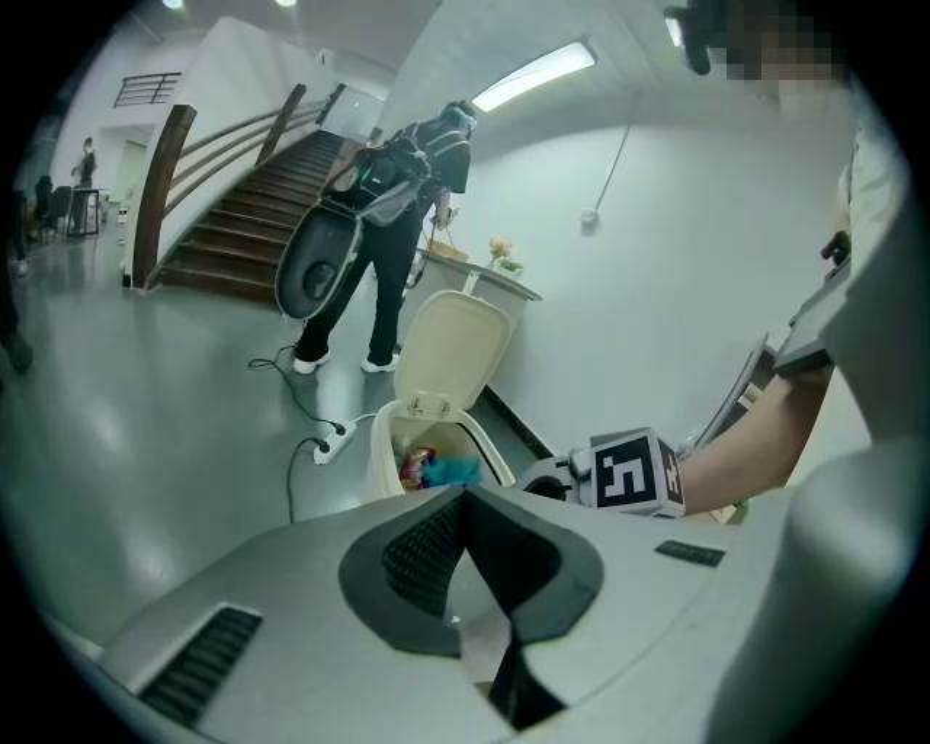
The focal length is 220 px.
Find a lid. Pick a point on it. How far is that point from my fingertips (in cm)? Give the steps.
Where the fingertips would meet: pixel (481, 471), depth ≈ 11.0 cm
Lid: pixel (457, 339), depth ≈ 39.7 cm
Ahead = object depth - fingertip depth = 39.7 - 11.0 = 28.7 cm
Right of the fingertips ≈ -2.6 cm
Down from the fingertips ≈ -11.2 cm
Distance = √(ahead² + right² + down²) = √(28.7² + (-2.6)² + (-11.2)²) = 30.9 cm
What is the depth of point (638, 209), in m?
0.85
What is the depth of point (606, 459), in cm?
16.6
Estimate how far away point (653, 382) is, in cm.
81.2
